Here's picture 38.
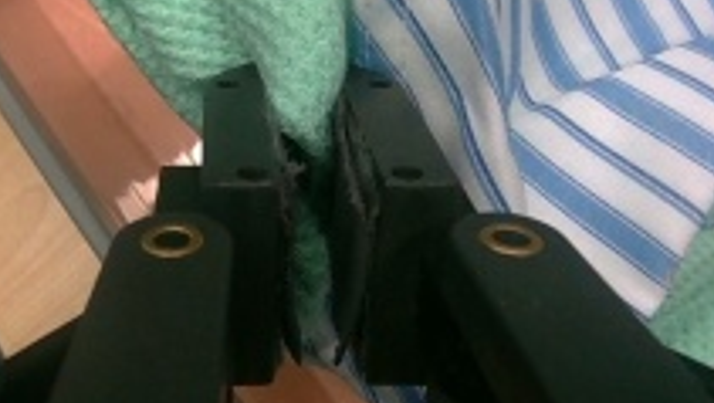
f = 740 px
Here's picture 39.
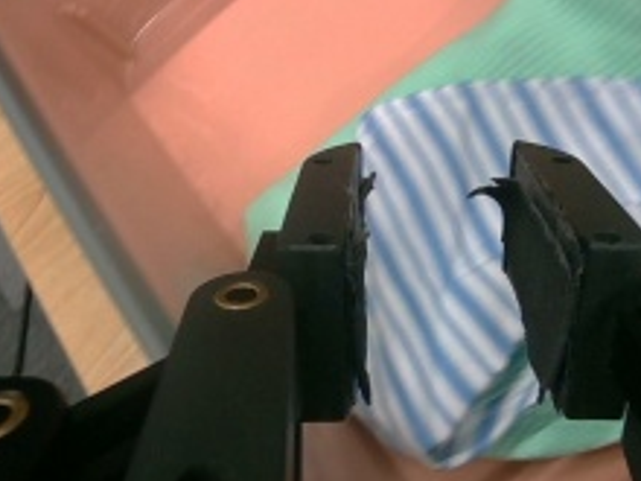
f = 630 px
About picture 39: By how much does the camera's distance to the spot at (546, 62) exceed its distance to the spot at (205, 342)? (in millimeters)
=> 122 mm
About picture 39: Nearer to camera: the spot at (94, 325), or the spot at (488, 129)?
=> the spot at (488, 129)
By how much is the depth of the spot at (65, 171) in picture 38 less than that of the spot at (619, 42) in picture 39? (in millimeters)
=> 35 mm
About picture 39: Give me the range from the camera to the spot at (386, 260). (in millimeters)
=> 181 mm
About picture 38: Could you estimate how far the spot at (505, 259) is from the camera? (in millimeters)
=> 74 mm
